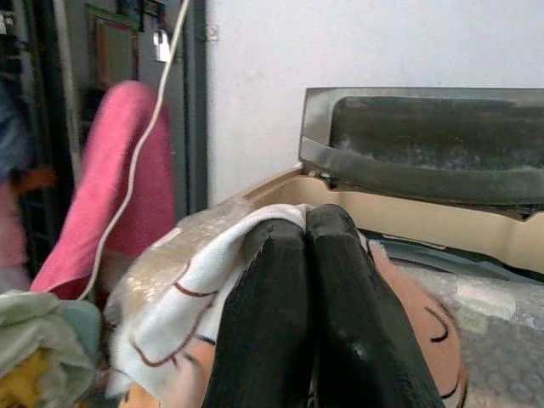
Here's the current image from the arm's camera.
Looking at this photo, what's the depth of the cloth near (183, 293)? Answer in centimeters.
9.6 centimeters
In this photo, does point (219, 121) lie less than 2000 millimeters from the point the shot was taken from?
yep
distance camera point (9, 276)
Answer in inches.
42.0 inches
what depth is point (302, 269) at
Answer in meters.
0.067 meters
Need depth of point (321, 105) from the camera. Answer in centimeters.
58.5 centimeters
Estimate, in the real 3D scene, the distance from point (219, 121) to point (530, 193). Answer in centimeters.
64.1 centimeters
